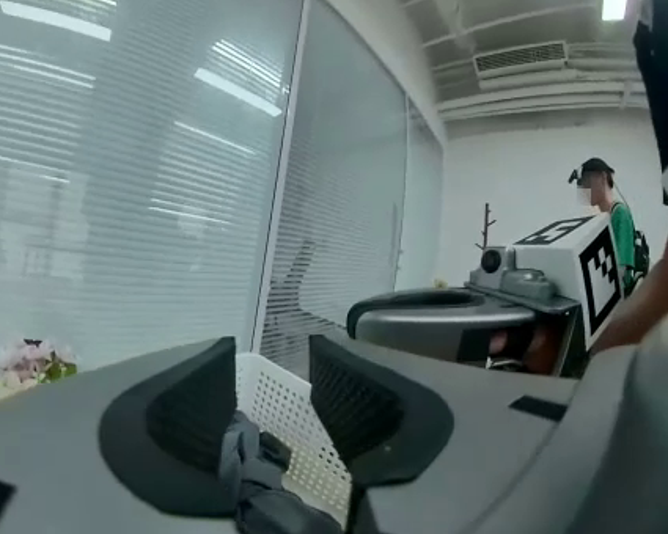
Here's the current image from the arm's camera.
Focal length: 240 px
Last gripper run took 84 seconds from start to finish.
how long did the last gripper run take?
84 seconds
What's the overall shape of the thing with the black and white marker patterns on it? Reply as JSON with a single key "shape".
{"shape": "cube"}
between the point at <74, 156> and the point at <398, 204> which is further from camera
The point at <398, 204>
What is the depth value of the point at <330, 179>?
36.4 in
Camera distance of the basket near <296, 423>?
16.0 in
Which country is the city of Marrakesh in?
Marrakesh is in Morocco.
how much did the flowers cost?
The photo doesn't show what the flowers cost, so I can't tell.
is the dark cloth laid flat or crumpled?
crumpled
